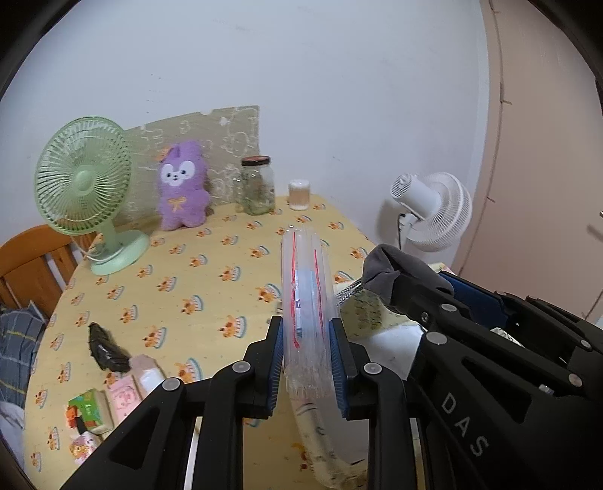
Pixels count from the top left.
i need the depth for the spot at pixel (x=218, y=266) Around 395 millimeters.
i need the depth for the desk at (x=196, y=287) Around 349 millimeters.
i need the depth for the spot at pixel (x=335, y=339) Around 103 millimeters.
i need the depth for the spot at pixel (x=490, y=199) Around 831 millimeters.
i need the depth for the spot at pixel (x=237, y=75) Around 438 millimeters.
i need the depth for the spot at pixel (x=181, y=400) Around 60 millimeters.
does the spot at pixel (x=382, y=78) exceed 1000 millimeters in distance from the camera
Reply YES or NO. NO
